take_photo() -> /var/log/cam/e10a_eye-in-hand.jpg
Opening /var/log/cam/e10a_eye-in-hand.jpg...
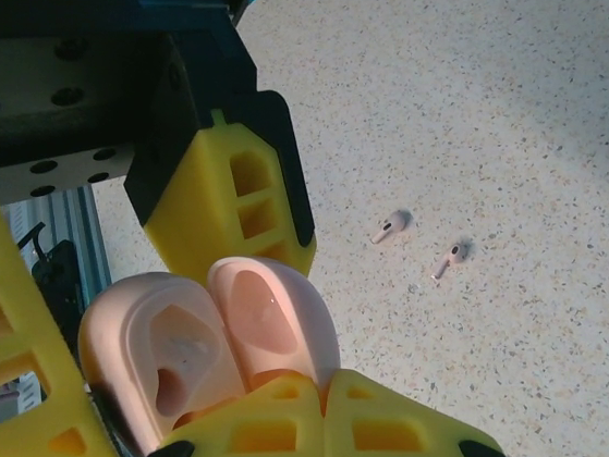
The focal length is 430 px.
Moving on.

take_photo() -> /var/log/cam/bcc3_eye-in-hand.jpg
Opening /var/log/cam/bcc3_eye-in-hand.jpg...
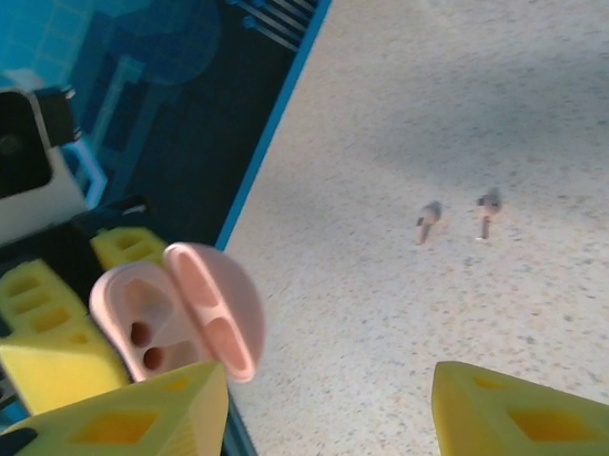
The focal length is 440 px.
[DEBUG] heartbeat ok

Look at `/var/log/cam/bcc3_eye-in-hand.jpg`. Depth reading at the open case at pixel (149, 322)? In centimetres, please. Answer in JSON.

{"answer_cm": 13.2}

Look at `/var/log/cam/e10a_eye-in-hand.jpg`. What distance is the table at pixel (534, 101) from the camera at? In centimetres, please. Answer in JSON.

{"answer_cm": 33.7}

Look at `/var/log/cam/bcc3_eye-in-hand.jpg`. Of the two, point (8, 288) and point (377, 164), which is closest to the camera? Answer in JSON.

{"answer": "point (8, 288)"}

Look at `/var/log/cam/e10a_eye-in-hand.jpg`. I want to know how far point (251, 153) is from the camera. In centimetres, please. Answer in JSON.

{"answer_cm": 10.1}

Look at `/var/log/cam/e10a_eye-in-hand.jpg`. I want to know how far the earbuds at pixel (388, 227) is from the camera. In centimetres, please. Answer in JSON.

{"answer_cm": 34.6}

